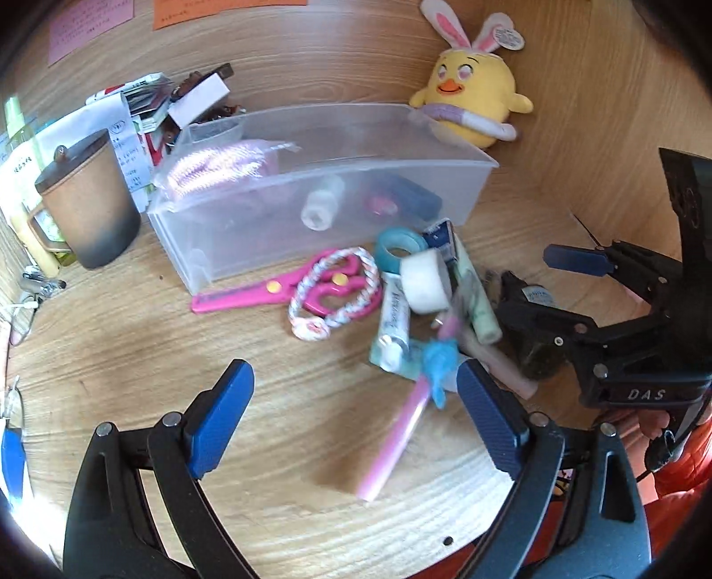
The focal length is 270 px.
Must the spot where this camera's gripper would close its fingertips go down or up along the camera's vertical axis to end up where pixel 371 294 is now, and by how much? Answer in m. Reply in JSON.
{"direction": "up", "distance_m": 0.031}

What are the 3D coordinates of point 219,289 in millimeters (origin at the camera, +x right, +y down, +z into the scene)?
(-99, 1, 182)

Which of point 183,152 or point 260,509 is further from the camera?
point 183,152

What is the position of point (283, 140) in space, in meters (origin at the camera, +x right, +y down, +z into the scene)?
(-0.080, -0.163, 0.264)

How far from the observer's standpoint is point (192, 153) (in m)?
0.116

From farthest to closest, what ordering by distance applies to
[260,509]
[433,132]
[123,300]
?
[433,132]
[123,300]
[260,509]

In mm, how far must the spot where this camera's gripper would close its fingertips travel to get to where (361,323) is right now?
47

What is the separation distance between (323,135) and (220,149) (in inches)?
7.46

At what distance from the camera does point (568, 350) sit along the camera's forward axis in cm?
9.6

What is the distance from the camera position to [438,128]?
240mm

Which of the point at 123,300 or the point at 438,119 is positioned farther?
the point at 438,119

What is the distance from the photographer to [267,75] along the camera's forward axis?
283 millimetres

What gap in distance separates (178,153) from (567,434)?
273 mm

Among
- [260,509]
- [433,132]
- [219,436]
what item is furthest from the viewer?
[433,132]

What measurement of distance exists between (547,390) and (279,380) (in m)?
0.181

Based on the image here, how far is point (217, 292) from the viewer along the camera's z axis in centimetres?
17.7

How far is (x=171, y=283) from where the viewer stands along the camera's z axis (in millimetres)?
180

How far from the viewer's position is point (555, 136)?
287 mm

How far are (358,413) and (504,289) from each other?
14.1 cm

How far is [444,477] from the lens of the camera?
0.118m

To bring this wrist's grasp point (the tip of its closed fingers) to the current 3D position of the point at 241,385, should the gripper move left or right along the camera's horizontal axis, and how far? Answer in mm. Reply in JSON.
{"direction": "left", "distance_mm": 44}

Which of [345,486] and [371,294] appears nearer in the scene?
[345,486]

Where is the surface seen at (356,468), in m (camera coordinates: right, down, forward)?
(0.000, 0.094, 0.120)

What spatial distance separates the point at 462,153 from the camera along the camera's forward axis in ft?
0.730

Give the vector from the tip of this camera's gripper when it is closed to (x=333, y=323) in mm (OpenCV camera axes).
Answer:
(-13, -14, 33)

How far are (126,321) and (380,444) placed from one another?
199mm

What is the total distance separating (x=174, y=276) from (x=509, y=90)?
46.4 centimetres
